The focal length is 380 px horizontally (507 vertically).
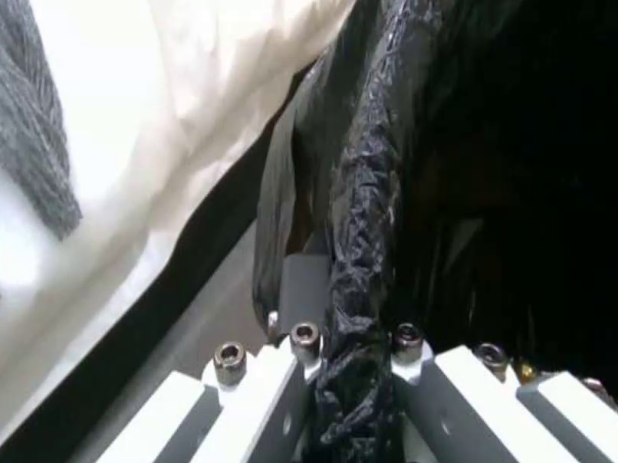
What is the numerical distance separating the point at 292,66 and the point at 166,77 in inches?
9.29

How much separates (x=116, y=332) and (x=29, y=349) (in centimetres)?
11.7

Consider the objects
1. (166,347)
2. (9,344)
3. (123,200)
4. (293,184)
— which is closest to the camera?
(293,184)

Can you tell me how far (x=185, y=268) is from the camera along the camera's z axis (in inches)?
15.76

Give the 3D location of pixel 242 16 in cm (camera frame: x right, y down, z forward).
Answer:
(-6.6, -16.1, 37.8)

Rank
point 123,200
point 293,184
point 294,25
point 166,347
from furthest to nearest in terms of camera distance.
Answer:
1. point 294,25
2. point 166,347
3. point 123,200
4. point 293,184

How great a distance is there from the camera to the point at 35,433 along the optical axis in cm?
27.1

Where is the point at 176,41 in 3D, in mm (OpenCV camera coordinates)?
(-109, -117, 309)

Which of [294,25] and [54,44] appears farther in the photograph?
[294,25]

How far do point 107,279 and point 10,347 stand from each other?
0.213ft

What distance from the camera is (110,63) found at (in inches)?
9.92

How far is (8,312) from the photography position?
0.649 feet

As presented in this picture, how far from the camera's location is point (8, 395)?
21.1 centimetres

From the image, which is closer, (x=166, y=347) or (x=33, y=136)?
(x=33, y=136)

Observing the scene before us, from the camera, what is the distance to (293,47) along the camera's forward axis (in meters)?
0.47

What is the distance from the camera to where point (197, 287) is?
16.61 inches

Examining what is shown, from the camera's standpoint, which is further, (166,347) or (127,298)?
(166,347)

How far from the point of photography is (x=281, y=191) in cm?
15.9

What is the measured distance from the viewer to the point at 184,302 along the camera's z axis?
0.41m

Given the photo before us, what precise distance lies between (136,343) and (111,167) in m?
0.16

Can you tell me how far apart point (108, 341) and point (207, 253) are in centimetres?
13.3

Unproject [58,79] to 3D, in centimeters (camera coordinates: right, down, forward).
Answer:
(-15.1, -6.9, 22.4)

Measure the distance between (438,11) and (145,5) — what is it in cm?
24.7
